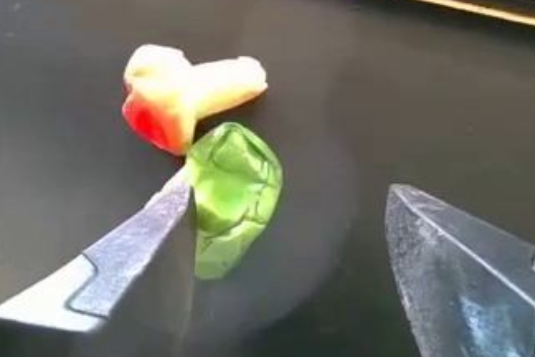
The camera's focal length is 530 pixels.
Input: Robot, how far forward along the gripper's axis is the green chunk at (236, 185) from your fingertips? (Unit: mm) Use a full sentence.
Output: The green chunk at (236, 185) lies ahead of the gripper tips, along the gripper axis, by 17mm.
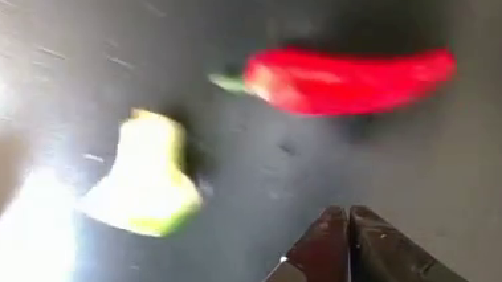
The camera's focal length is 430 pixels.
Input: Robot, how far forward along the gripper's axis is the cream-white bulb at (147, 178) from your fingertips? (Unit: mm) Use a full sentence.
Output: The cream-white bulb at (147, 178) lies ahead of the gripper tips, along the gripper axis, by 25mm.
